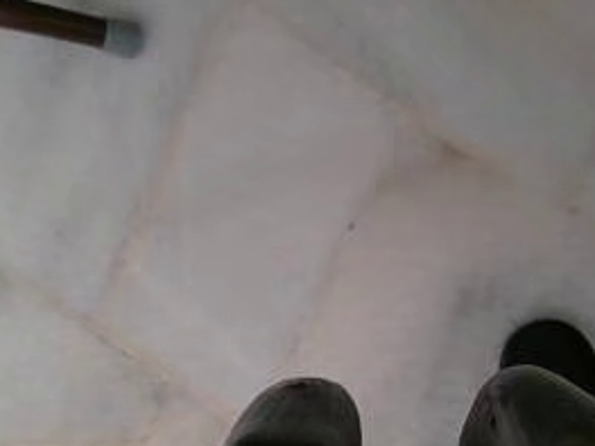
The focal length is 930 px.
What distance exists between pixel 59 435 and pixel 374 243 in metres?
0.277

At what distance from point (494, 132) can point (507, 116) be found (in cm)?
1.4

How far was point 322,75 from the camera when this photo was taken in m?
0.667

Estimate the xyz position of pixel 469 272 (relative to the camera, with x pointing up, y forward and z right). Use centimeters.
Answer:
(-3.5, 63.5, 11.9)

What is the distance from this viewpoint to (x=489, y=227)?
636 millimetres

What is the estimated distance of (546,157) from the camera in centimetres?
63.4

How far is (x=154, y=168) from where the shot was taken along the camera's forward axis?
26.97 inches

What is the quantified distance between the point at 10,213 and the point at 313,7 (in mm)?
269

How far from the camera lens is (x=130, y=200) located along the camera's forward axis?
68.7 cm

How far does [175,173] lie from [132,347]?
0.428 ft

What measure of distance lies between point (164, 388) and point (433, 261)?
216 millimetres

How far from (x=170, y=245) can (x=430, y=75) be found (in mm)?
219

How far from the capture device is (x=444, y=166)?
0.645 m

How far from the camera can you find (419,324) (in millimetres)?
638

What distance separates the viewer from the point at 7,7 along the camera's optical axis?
2.079 feet

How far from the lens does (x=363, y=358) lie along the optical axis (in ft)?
2.110

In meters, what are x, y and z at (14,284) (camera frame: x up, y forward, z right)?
(-0.047, 0.703, -0.211)

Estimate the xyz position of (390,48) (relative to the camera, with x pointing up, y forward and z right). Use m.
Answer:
(0.119, 0.660, 0.065)
